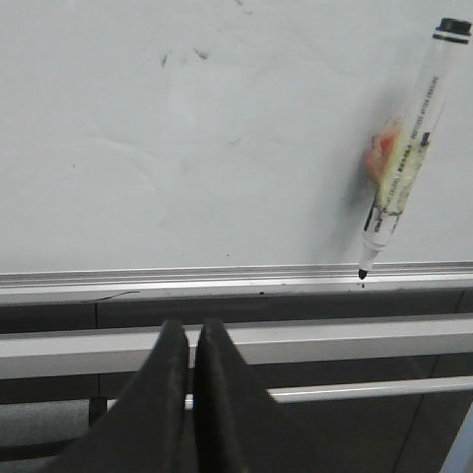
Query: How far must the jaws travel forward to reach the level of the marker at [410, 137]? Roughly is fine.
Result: about 14 cm
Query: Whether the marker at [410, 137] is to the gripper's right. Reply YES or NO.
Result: YES
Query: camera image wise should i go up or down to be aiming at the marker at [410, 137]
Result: up
